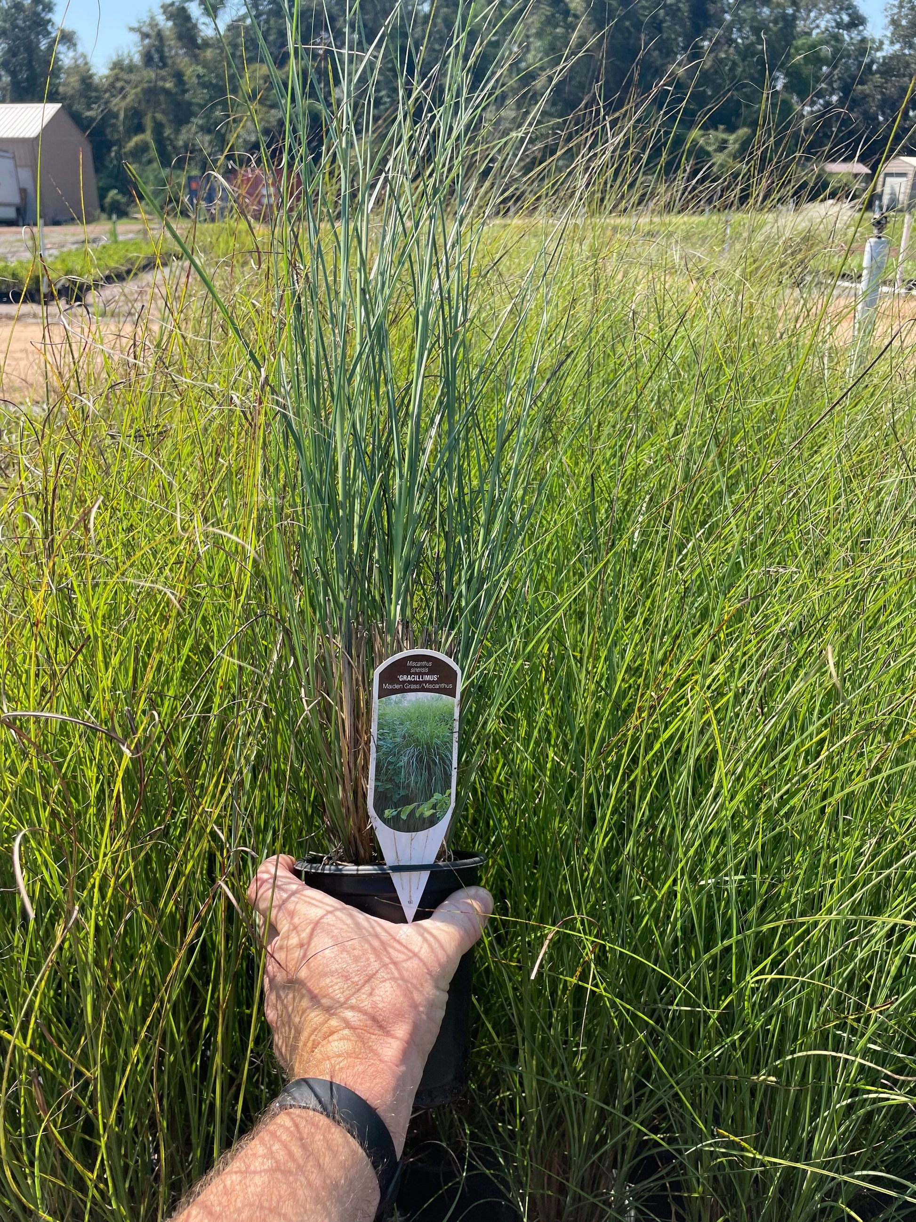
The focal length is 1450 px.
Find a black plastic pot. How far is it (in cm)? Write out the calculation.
Location: (389, 907)
Endpoints: (379, 865), (467, 1083)
Span in the image = √((467 - 379)² + (1083 - 865)²) = 235 px
Actual span ≈ 14.9 cm
Depth = focal length · actual span / span in the image = 1450 · 14.9 / 235 = 91.9 cm
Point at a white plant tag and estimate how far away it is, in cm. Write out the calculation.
Location: (413, 764)
Endpoints: (408, 920), (418, 649)
Span in the image = √((418 - 408)² + (920 - 649)²) = 271 px
Actual span ≈ 17.2 cm
Depth = focal length · actual span / span in the image = 1450 · 17.2 / 271 = 92.0 cm
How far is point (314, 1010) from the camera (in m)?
0.880
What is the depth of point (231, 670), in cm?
98.7
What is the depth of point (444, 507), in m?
1.004
